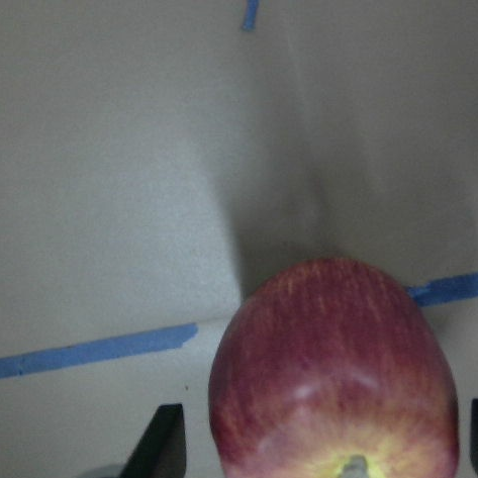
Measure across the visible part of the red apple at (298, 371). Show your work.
True size: about 6.7 cm
Edges: (211, 371), (450, 371)
Size in the image = 450 - 211 = 239 px
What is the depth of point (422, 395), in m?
0.118
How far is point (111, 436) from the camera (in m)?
0.210
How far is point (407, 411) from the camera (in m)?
0.115
